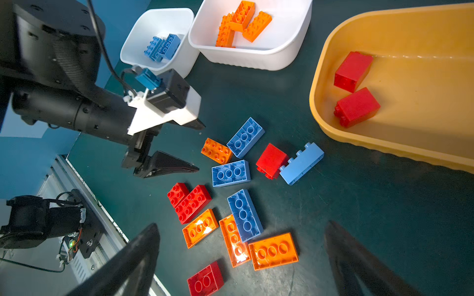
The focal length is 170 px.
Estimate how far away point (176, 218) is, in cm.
32.9
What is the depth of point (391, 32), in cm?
22.8
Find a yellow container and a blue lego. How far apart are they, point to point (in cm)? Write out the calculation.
Yellow container: at (418, 42), depth ≈ 22.5 cm
Blue lego: at (308, 157), depth ≈ 23.5 cm
Difference across the image ≈ 20.7 cm
Depth difference = 23.5 - 22.5 = 1.0 cm
Straight-line distance = √(difference across the image² + depth difference²) = √(20.7² + 1.0²) = 20.7 cm
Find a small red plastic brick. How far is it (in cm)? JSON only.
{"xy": [206, 282], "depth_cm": 25.6}
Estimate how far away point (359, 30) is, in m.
0.24
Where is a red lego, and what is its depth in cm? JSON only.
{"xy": [353, 70], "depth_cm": 24.3}
